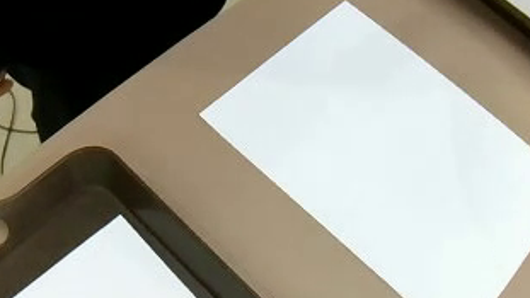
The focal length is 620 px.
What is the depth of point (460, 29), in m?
0.614
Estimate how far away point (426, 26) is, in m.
0.611
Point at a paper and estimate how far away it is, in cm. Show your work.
Location: (437, 194)
Edge pixels: (278, 54), (517, 267)
Span in pixels = sqrt((517 - 278)^2 + (267 - 54)^2) = 320 px
Physical span: about 29.5 cm
Distance = focal length * physical span / span in pixels = 620 * 29.5 / 320 = 57.2 cm
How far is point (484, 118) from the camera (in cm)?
56.8
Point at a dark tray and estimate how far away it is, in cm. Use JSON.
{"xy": [91, 189], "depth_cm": 49.1}
